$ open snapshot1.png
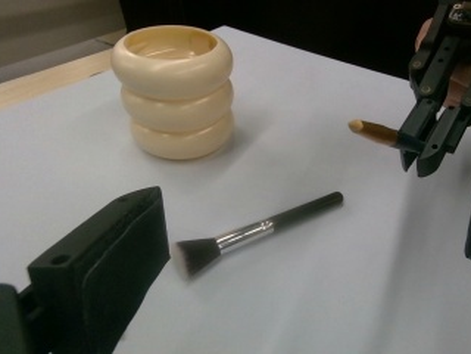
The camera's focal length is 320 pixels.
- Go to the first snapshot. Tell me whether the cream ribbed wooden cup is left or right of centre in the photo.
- Left
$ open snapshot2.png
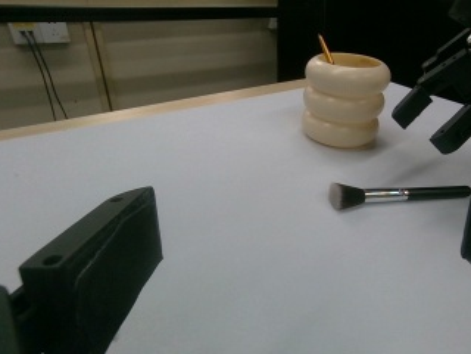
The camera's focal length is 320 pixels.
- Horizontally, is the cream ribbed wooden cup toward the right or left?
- Right
